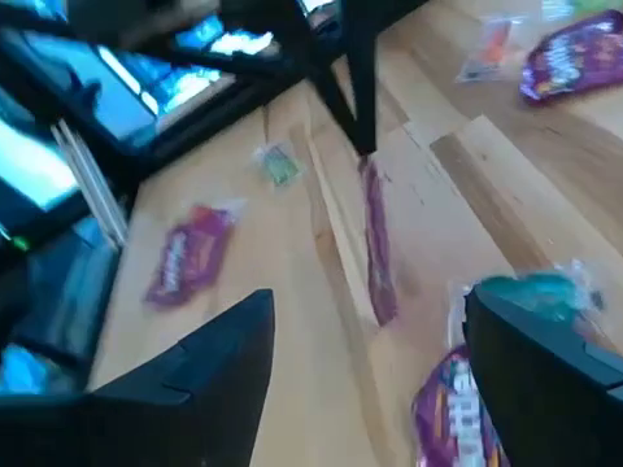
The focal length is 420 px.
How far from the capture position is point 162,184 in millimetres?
514

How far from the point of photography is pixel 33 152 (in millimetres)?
2394

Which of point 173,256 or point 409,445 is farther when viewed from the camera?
point 173,256

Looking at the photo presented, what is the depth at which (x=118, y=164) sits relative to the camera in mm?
525

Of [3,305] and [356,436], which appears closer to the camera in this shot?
[356,436]

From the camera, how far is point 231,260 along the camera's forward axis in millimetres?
347

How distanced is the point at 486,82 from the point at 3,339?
147.3cm

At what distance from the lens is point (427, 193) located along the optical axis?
279 mm

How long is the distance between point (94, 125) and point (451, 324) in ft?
1.52

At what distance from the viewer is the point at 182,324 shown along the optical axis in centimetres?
32.8

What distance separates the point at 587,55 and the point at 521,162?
0.09 meters

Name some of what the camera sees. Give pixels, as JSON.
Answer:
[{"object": "packet", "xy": [379, 247]}]

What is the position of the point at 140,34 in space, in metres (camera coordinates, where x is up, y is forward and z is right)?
(0.075, 0.161, -0.064)

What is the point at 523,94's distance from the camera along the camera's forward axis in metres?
0.29

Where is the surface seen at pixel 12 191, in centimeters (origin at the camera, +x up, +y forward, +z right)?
(20.5, 210.7, -145.1)

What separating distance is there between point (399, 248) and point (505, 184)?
0.07 meters

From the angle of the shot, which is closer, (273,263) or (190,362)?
(190,362)

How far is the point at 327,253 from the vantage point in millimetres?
293
